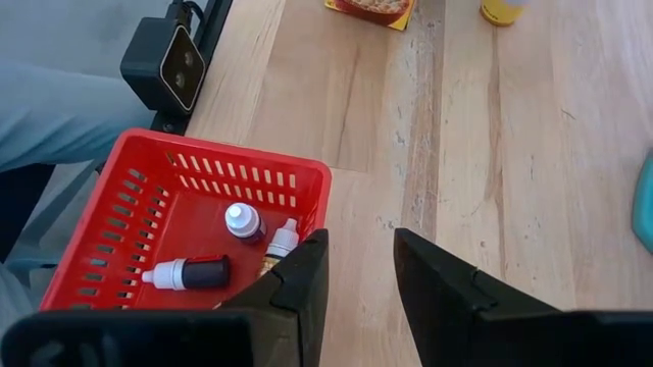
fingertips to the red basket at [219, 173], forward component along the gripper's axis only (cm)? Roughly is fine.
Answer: roughly 9 cm
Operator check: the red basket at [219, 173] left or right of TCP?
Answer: left
